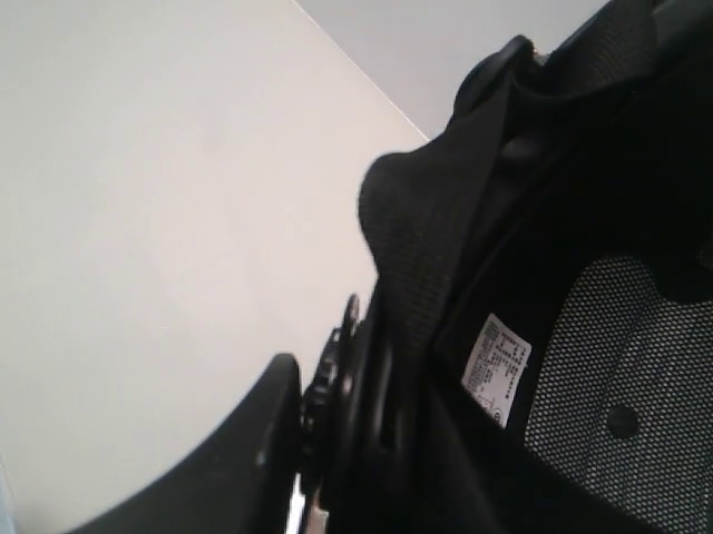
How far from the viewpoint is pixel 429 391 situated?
3.84 inches

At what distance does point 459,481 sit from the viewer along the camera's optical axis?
0.238ft

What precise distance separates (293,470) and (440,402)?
0.105ft

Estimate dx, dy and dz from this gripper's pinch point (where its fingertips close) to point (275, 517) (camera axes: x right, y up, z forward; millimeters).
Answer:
(-12, -10, -35)

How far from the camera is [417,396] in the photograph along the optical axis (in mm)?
98

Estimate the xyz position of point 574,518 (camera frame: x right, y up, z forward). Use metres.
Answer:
(0.024, -0.031, 0.062)

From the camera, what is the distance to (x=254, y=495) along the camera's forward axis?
6.8cm

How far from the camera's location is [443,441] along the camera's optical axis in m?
0.08

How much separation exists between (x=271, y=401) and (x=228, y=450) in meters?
0.01

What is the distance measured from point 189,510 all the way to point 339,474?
0.03 metres

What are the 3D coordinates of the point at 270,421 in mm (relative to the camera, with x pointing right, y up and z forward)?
(-13, -28, 87)

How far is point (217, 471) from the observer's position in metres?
0.07

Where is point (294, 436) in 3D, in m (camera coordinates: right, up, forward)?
(-0.011, -0.036, 0.103)

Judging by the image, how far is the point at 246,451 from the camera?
78 millimetres

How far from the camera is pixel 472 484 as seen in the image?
0.229 ft

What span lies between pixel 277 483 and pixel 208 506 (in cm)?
2.4

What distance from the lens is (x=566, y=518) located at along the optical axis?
6.2 centimetres
